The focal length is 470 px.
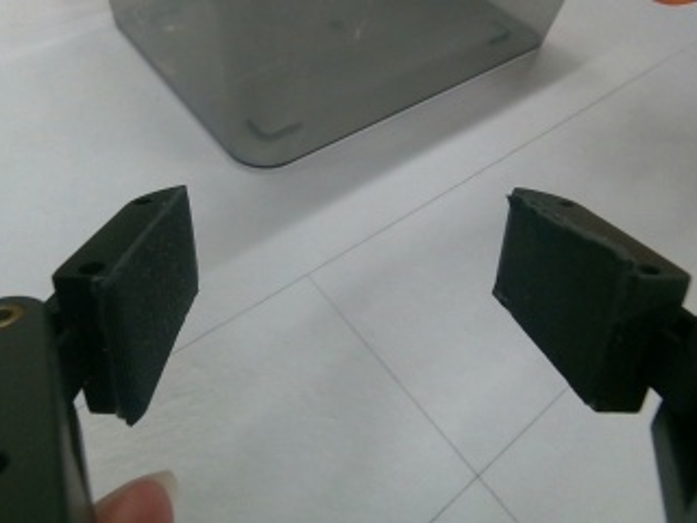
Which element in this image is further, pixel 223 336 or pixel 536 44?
pixel 536 44

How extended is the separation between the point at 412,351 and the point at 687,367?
108 mm

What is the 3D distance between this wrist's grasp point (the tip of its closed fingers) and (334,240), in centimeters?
9.5

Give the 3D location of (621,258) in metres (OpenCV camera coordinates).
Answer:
(0.045, -0.001, 0.081)

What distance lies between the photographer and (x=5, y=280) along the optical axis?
0.561ft

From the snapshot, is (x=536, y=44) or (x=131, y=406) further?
(x=536, y=44)

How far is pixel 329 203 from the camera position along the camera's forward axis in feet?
0.701

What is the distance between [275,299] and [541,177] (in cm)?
14.6

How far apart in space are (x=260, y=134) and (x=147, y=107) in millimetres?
75

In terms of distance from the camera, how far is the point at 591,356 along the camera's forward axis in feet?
0.288

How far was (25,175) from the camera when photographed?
0.199 m

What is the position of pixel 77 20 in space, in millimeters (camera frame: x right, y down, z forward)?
(-160, -142, 266)

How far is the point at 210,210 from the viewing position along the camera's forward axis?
20.2 cm

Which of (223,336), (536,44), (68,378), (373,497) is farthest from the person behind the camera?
(536,44)

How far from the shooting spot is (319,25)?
0.553 ft

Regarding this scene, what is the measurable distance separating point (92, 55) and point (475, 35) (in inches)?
8.11

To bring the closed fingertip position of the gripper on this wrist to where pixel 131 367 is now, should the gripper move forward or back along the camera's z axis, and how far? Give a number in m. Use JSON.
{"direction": "back", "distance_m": 0.030}

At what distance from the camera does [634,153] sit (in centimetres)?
25.8

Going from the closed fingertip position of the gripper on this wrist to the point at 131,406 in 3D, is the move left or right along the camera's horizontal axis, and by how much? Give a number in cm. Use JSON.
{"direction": "left", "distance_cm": 3.5}

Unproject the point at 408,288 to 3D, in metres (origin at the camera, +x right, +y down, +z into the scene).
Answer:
(0.024, 0.011, 0.194)

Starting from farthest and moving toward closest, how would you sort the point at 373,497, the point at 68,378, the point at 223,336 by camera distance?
the point at 223,336
the point at 373,497
the point at 68,378

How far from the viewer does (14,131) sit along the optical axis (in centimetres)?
21.2

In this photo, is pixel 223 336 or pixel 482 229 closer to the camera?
pixel 223 336

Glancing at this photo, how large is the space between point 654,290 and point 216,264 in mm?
150

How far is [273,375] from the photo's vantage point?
0.545 feet

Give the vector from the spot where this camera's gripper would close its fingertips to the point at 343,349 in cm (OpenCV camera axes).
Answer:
(0.1, 3.7, 6.8)

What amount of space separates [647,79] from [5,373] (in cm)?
35.5
